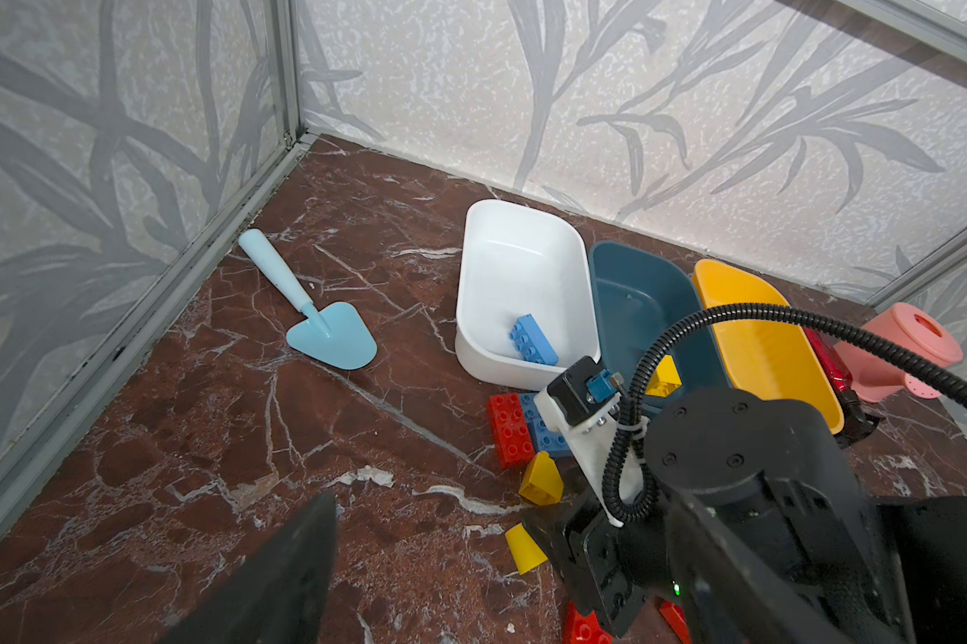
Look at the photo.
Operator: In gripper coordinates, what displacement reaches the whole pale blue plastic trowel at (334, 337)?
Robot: Using the gripper's own axes, the move from the fingertips to the whole pale blue plastic trowel at (334, 337) is 16.9 cm left, 13.3 cm down and 28.7 cm forward.
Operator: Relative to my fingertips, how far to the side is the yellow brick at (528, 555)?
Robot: Should be 2.6 cm right.
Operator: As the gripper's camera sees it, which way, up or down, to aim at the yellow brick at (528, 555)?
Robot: It has to go down to point at the yellow brick at (528, 555).
